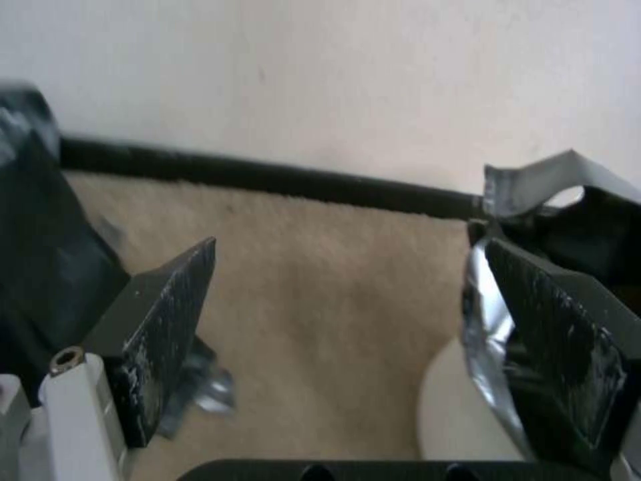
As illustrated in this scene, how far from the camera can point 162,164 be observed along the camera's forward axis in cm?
49.0

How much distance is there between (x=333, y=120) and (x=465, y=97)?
0.188 meters

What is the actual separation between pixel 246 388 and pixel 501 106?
466 mm

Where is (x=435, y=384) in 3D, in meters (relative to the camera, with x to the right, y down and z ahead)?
(0.163, 0.153, 0.468)

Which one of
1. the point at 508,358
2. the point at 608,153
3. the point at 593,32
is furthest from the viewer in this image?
the point at 608,153

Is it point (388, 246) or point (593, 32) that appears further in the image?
point (388, 246)

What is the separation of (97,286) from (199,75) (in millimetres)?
229

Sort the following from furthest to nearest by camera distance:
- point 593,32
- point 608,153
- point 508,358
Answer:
1. point 608,153
2. point 593,32
3. point 508,358

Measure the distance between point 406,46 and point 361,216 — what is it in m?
0.236

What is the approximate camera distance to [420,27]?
38.6cm

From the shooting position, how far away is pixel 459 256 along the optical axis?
61.3cm

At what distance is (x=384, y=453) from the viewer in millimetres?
426

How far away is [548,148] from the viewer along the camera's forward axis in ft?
1.763

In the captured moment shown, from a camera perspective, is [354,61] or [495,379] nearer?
[495,379]

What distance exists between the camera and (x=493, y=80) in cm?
44.3

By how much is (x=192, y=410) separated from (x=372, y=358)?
24.9cm

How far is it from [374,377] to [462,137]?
1.010 ft

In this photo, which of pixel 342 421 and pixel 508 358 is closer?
pixel 508 358

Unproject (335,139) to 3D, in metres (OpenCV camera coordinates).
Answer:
(0.021, -0.117, 0.494)

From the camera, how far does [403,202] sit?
0.599 metres

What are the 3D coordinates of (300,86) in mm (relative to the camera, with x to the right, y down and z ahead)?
(-29, -155, 428)

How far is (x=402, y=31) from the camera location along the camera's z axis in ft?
1.272

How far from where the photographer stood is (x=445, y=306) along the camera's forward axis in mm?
554
